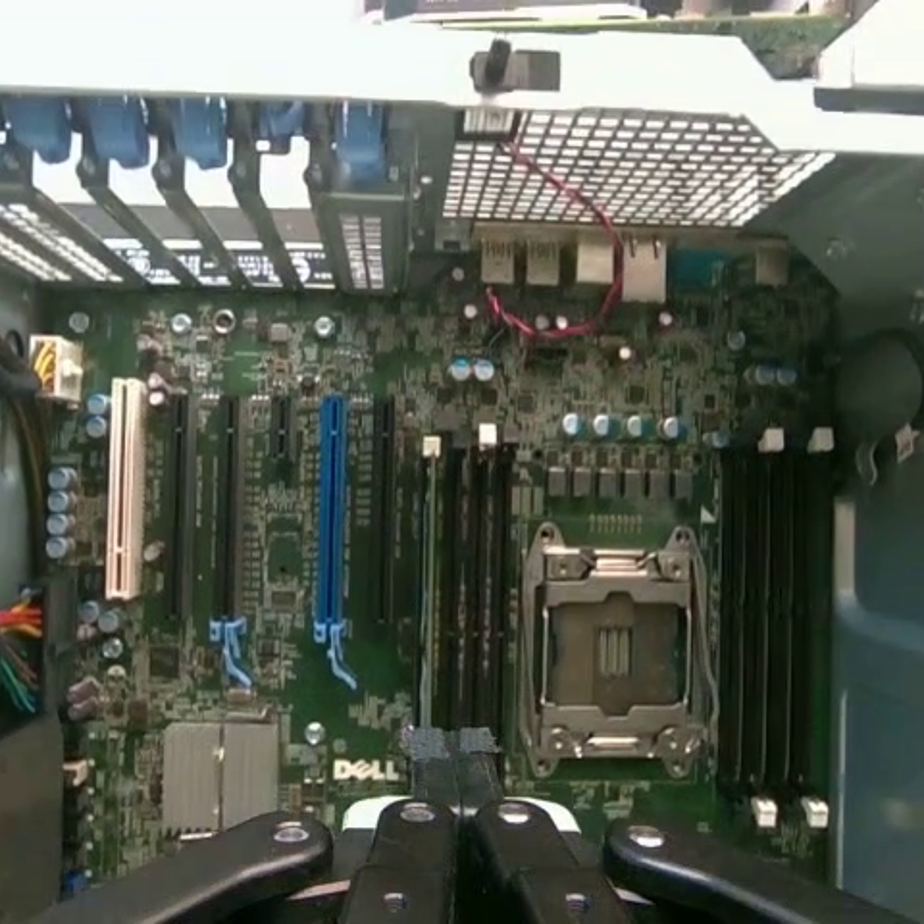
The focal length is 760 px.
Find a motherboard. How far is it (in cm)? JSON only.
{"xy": [349, 524], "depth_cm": 31.1}
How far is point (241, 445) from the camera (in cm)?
30.4
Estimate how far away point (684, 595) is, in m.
0.306
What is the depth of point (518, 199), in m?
0.259
